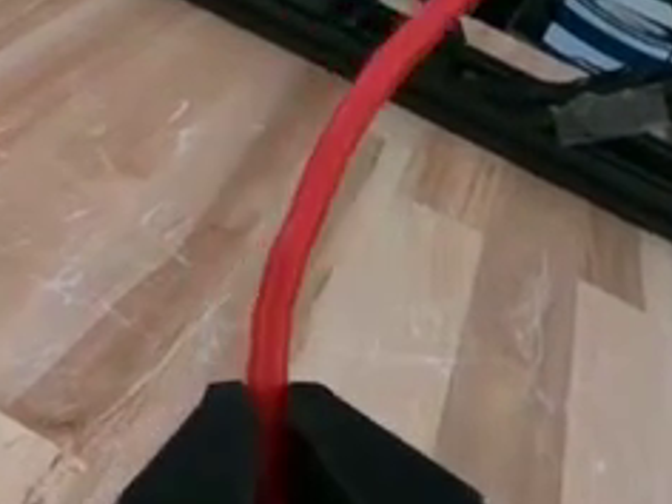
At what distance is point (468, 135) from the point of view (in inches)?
19.48

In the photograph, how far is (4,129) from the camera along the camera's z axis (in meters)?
0.337

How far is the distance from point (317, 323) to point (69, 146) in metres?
0.117

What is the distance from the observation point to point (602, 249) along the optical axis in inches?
18.23

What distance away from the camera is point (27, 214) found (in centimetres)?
30.4

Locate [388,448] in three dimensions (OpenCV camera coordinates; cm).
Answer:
(0.4, 1.8, 8.6)

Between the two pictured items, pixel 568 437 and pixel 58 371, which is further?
pixel 568 437

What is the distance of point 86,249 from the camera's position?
0.303m

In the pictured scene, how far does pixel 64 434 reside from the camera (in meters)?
0.241

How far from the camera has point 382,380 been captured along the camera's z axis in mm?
318

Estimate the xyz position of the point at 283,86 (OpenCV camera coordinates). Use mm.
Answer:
(-27, -81, 459)

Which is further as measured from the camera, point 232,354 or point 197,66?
point 197,66

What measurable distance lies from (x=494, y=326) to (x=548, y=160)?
14.8cm

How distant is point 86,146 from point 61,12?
11.2 cm

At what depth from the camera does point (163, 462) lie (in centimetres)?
8.0

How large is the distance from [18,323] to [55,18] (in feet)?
0.681

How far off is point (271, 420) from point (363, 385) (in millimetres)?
216

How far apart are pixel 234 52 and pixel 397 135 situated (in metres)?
0.091

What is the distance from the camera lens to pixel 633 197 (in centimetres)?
49.5

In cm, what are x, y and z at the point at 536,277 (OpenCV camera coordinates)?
(8.3, 1.1, 41.7)

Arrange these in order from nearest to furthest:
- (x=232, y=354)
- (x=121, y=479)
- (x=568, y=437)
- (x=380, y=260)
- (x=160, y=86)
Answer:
(x=121, y=479)
(x=232, y=354)
(x=568, y=437)
(x=380, y=260)
(x=160, y=86)

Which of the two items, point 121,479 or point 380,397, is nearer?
point 121,479

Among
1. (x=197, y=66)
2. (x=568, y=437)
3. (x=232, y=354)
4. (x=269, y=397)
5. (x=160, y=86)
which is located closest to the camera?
(x=269, y=397)
